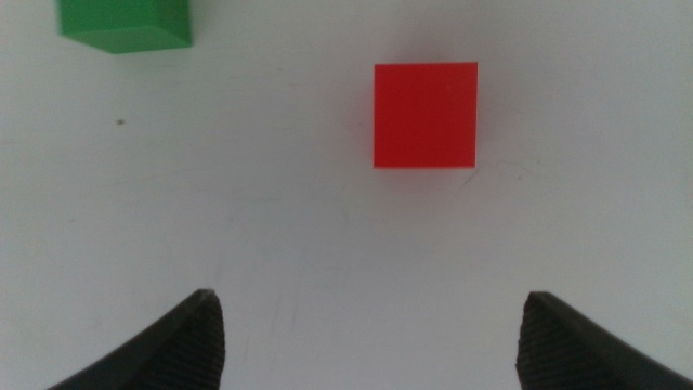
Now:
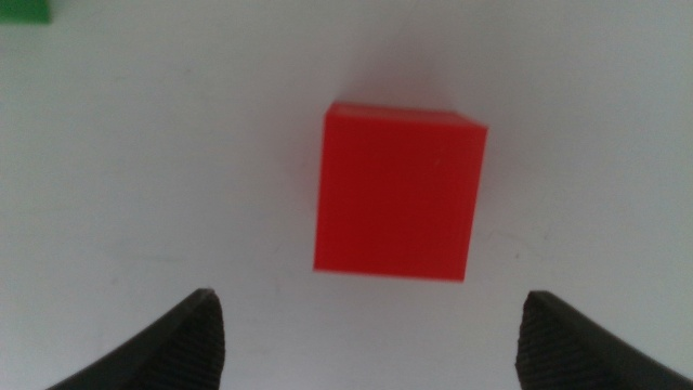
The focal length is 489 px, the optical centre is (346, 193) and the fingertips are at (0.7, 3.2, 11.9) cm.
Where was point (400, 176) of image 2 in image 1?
[424, 100]
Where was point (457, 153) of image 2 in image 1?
[461, 81]
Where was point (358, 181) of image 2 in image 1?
[399, 105]
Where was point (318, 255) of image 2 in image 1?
[376, 158]
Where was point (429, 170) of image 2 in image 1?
[443, 94]
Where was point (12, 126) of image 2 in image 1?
[164, 115]
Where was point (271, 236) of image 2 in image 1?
[339, 178]
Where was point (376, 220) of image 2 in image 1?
[411, 131]
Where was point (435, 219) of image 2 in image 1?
[451, 126]
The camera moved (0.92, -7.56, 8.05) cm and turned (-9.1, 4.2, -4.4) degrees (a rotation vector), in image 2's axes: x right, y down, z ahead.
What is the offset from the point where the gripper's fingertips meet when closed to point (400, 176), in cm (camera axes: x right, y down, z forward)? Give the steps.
Match in image 1: (424, 100)
Lens distortion: small
With the camera's turn undone = (424, 100) rotated by (9.1, -4.2, 4.4) degrees = (400, 23)
Disparity in y = 23 - 176 = -153 px
Pixels from centre = 23 - 193 = -170 px
Depth = (focal length · move down - pixels from centre · move ahead) / disparity = (489 · (-7.56) - (-170) · 8.05) / (-153) = (-3696.84 - (-1368.5)) / (-153) = -2328.34 / (-153) = 15.2 cm
Right of the camera = (x - centre x) · depth / focal length = (400 - 346) · 15.2 / 489 = 1.7 cm
Down from the camera = (y - centre y) · depth / focal length = (176 - 193) · 15.2 / 489 = -0.5 cm
From the fingertips = (right, down, depth) - fingertips = (1.7, -0.5, 15.2) - (0.7, 3.2, 11.9) = (1.0, -3.7, 3.3) cm
Would the fingertips close on that exact spot? no
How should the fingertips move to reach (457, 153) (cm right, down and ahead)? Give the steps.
Match in image 1: (461, 81)
Lens distortion: small
With the camera's turn undone = (461, 81) rotated by (9.1, -4.2, 4.4) degrees = (440, 6)
Disparity in y = 6 - 153 = -147 px
Pixels from centre = 6 - 193 = -187 px
Depth = (focal length · move down - pixels from centre · move ahead) / disparity = (489 · (-7.56) - (-187) · 8.05) / (-147) = (-3696.84 - (-1505.35)) / (-147) = -2191.49 / (-147) = 14.9 cm
Right of the camera = (x - centre x) · depth / focal length = (457 - 346) · 14.9 / 489 = 3.4 cm
Down from the camera = (y - centre y) · depth / focal length = (153 - 193) · 14.9 / 489 = -1.2 cm
From the fingertips = (right, down, depth) - fingertips = (3.4, -1.2, 14.9) - (0.7, 3.2, 11.9) = (2.7, -4.4, 3.0) cm
Would the fingertips close on that exact spot? no
